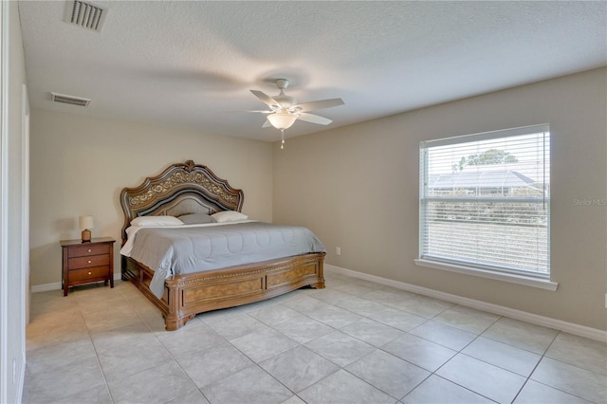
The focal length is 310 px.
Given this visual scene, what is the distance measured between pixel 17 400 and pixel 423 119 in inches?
179

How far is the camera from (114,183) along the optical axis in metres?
4.71

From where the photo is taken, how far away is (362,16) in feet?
6.59

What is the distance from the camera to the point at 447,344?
2.70m

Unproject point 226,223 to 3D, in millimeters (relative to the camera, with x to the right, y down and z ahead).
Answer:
(-1295, 358, 5133)

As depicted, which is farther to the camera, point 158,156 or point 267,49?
point 158,156

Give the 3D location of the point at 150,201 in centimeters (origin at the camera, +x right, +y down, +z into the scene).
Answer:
(-247, -1, 495)

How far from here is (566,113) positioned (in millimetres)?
2977

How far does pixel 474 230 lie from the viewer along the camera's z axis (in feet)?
12.0

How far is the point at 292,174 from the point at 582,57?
441 centimetres

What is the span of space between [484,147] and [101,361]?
428 cm

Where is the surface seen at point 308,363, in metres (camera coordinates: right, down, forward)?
(0.04, 1.26, 2.38)

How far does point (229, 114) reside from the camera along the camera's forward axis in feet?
14.1

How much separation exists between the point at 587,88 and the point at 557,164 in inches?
28.4

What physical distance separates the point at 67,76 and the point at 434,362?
420 cm

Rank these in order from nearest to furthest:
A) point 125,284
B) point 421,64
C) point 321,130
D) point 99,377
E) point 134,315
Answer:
point 99,377 → point 421,64 → point 134,315 → point 125,284 → point 321,130

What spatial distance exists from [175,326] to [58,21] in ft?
8.58

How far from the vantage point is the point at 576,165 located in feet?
9.61

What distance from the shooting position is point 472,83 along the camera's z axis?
3180mm

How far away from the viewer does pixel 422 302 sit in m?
3.78

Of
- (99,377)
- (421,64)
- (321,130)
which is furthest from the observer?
(321,130)

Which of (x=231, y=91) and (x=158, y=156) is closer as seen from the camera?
(x=231, y=91)

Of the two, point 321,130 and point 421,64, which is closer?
point 421,64
